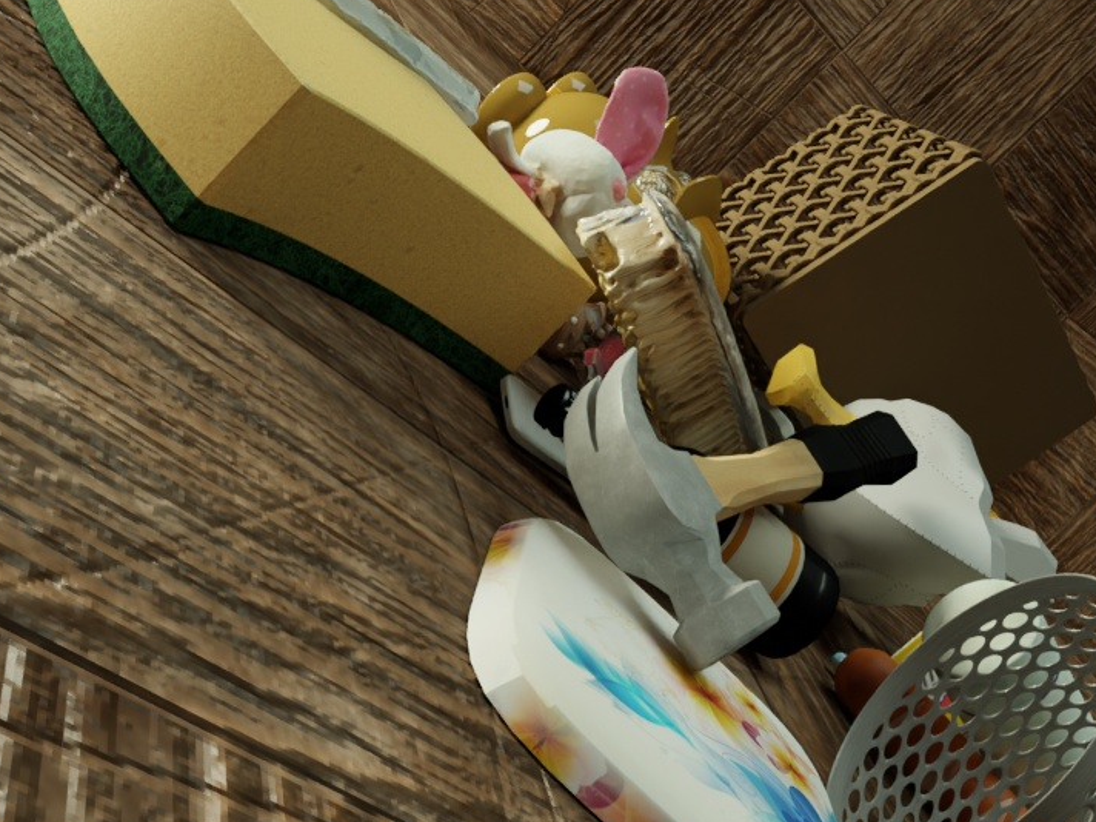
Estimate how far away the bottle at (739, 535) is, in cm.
69.2
